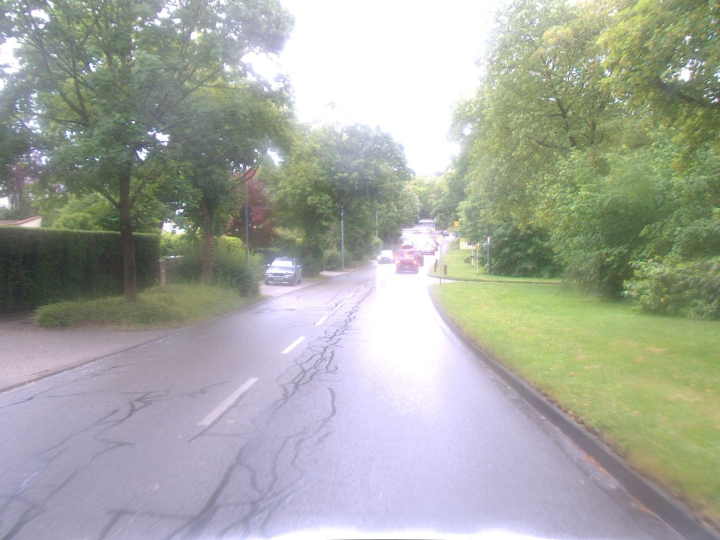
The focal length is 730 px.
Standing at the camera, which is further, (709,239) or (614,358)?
(709,239)

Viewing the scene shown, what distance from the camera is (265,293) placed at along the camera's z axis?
36.5 meters

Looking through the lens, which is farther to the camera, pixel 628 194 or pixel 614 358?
pixel 628 194

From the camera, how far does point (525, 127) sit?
36448 millimetres

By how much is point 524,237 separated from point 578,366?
47687 mm

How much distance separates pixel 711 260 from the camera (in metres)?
17.9

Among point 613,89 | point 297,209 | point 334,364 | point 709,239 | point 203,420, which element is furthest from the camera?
point 297,209

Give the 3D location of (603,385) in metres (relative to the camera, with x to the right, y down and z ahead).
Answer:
(2.83, 1.28, 8.36)

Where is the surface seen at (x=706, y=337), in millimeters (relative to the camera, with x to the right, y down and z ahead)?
(5974, 1112, 12350)

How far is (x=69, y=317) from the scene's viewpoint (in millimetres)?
18870

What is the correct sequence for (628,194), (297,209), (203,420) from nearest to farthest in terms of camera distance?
(203,420) → (628,194) → (297,209)

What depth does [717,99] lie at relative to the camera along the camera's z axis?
1475 cm

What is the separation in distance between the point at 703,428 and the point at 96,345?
12.6m

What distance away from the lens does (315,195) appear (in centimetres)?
4764

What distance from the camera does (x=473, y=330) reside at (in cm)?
1585

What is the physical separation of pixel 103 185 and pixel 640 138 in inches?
863

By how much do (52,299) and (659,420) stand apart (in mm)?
20857

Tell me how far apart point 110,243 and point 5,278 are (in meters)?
6.43

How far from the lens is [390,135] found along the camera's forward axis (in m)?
49.2

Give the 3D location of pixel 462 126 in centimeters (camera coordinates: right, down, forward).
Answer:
(580, -770, 4071)

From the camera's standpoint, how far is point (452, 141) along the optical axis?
4406cm

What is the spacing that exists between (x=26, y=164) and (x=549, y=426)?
59.7ft

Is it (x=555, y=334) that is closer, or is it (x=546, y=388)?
(x=546, y=388)
